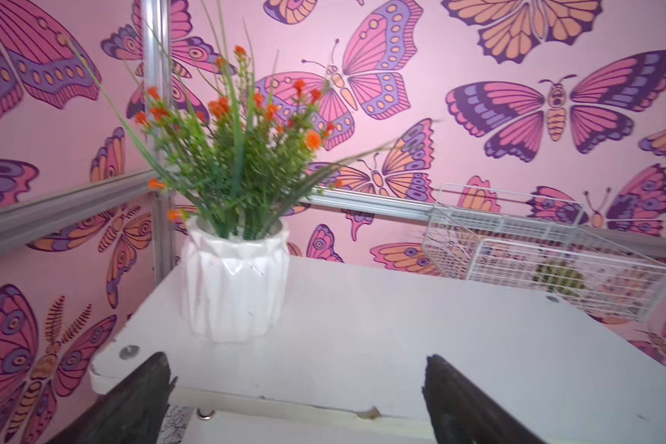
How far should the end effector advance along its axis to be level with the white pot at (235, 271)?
8.4 centimeters.
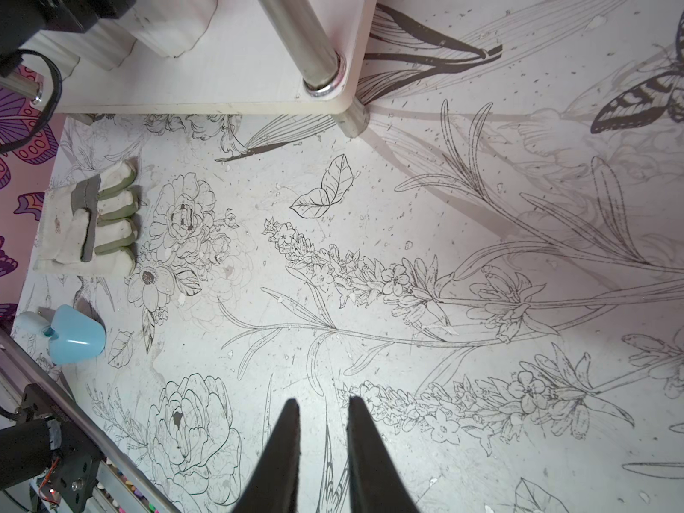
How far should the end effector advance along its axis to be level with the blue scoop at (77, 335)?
22.3 centimeters.
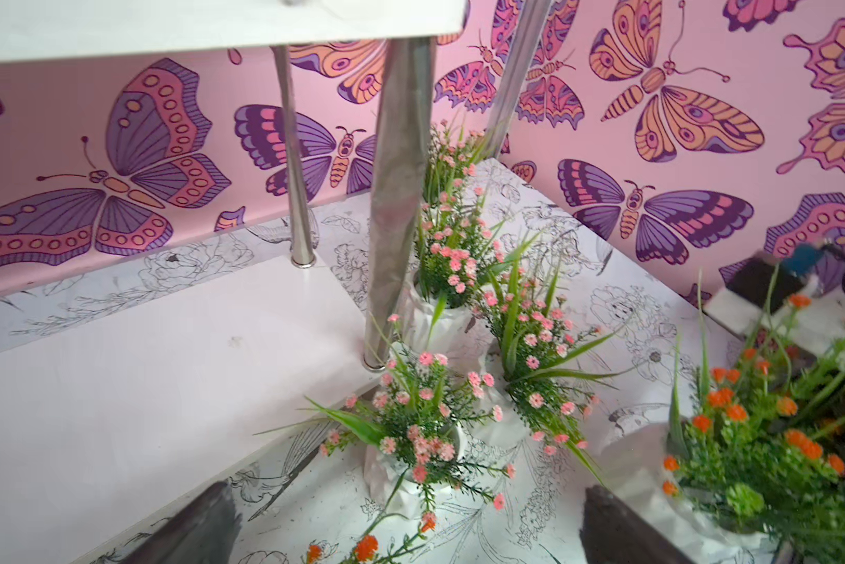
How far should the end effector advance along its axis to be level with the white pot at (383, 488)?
13.9 centimeters.
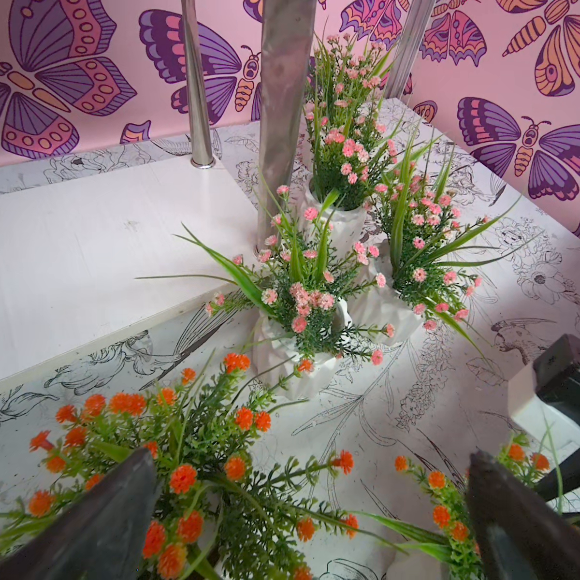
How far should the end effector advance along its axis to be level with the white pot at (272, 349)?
15.8 centimeters.
